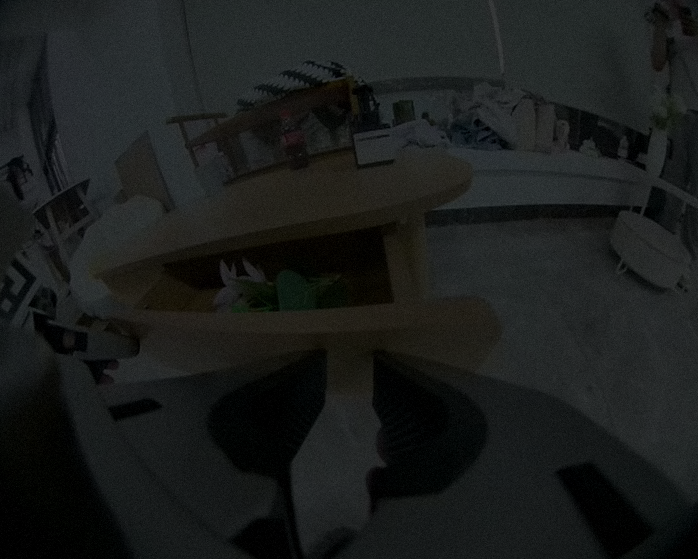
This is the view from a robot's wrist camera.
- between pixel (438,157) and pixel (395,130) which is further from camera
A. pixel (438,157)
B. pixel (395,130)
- B
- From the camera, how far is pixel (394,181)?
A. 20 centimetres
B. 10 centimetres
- A
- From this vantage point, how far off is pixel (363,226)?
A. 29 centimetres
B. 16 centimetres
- B
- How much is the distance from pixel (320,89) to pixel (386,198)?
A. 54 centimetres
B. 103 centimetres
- A
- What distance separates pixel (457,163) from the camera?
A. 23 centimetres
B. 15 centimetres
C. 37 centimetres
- A
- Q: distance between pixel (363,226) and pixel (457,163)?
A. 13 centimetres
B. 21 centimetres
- B
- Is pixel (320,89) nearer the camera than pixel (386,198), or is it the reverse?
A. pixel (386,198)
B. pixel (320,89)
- A
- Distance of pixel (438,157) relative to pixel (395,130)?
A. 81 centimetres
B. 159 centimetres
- A
